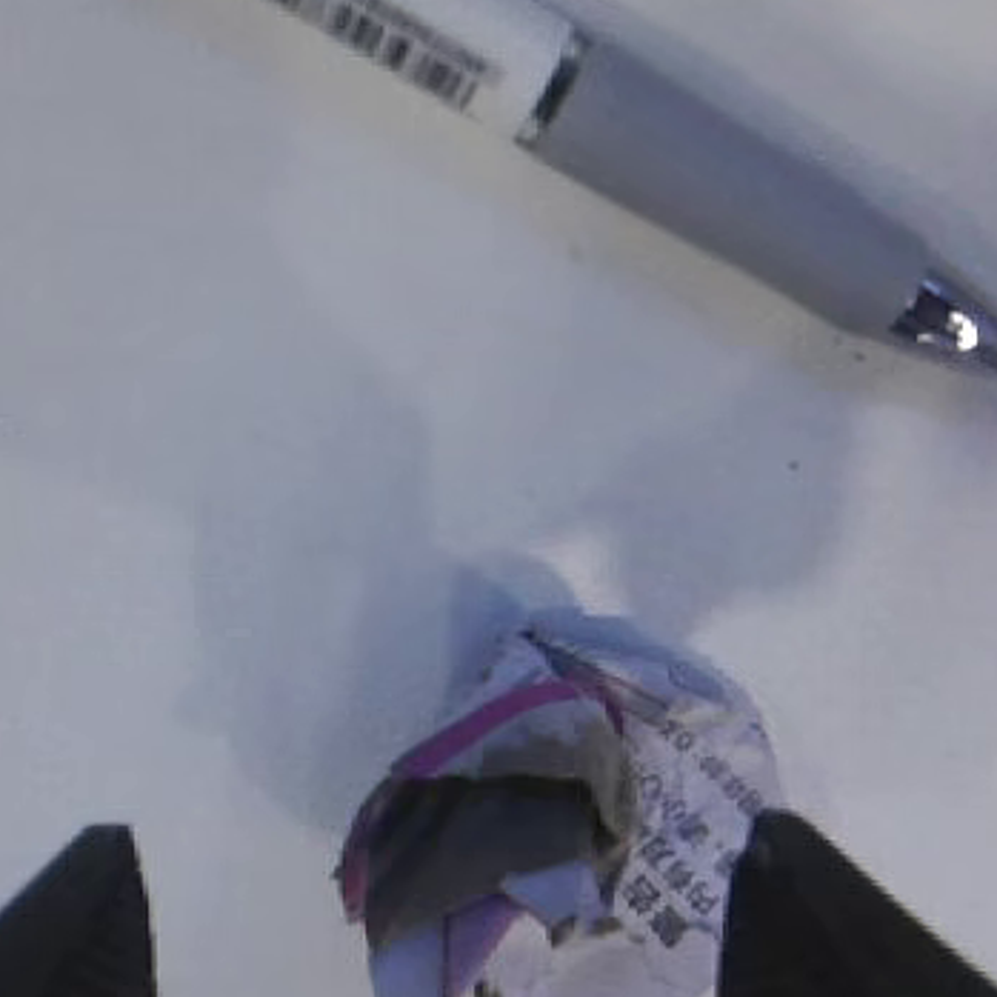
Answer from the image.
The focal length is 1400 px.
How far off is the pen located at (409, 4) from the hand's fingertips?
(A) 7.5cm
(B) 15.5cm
(A) 7.5cm
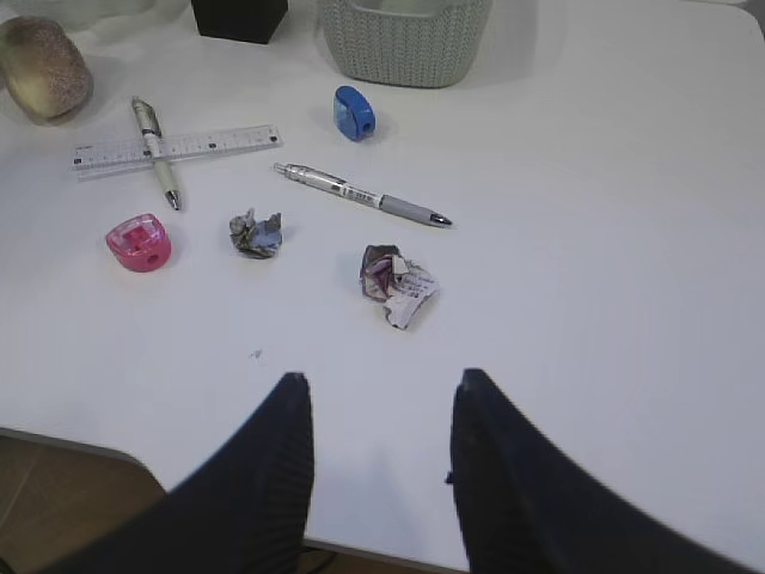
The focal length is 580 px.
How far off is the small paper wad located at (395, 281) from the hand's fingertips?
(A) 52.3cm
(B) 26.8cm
(B) 26.8cm
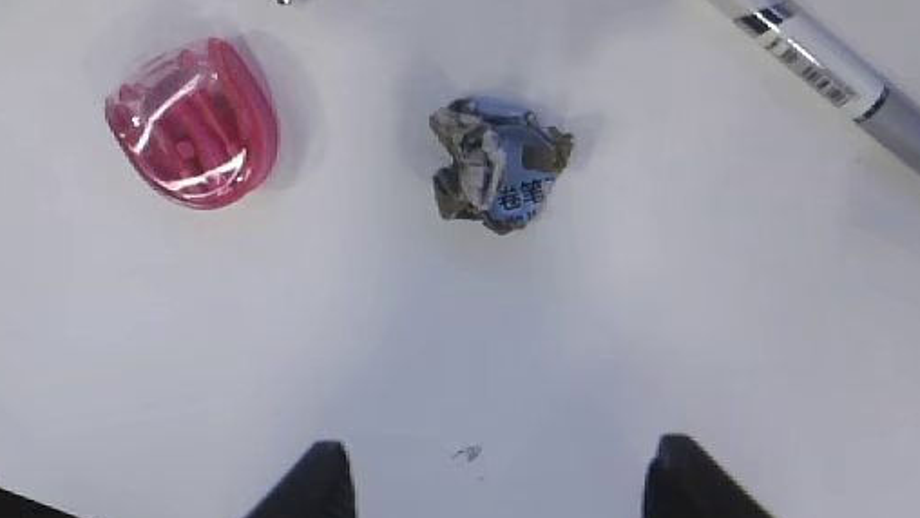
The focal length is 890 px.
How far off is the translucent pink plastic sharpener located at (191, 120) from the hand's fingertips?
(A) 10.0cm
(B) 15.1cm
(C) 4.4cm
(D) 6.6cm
(B) 15.1cm
